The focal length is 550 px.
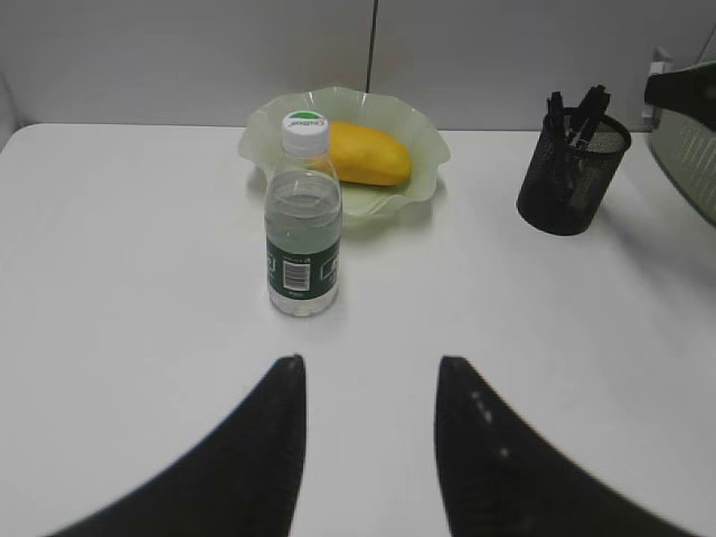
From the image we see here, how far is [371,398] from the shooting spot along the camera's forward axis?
0.416 m

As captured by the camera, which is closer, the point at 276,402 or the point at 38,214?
the point at 276,402

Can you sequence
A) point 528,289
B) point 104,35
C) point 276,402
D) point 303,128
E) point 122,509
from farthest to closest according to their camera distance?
point 104,35
point 528,289
point 303,128
point 276,402
point 122,509

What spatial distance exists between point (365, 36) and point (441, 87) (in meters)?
0.110

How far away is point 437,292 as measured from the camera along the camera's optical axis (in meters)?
0.498

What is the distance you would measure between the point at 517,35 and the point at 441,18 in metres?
0.089

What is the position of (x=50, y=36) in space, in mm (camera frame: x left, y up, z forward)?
(322, 220, 581)

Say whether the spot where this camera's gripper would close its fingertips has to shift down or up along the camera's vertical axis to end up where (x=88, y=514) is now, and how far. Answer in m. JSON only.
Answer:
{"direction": "down", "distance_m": 0.134}

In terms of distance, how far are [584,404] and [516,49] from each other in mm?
398

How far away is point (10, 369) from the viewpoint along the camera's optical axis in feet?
1.352

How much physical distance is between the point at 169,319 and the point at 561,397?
31.9 centimetres

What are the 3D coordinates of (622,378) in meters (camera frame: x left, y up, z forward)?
(-0.212, -0.106, 0.445)

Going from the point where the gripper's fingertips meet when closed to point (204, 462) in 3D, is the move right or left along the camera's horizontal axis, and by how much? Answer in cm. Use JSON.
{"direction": "left", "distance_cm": 2.4}

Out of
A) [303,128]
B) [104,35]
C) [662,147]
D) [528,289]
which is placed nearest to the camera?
[303,128]

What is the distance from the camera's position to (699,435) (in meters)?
0.413

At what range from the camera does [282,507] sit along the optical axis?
95mm

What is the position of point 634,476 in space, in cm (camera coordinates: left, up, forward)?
(-19.2, -16.0, 38.7)

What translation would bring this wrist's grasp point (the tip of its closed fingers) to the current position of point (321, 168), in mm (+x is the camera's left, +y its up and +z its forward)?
(28, 87, 266)

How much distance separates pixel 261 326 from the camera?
45.7cm

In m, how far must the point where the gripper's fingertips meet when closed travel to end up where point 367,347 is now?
0.332

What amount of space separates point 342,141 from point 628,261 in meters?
0.307

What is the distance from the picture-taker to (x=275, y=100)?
640 millimetres

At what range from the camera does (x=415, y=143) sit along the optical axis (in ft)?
1.985

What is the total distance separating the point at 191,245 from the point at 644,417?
0.409 metres

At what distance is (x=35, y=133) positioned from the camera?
0.633m

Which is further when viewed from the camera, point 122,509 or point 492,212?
point 492,212

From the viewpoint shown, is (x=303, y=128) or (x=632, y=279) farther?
(x=632, y=279)
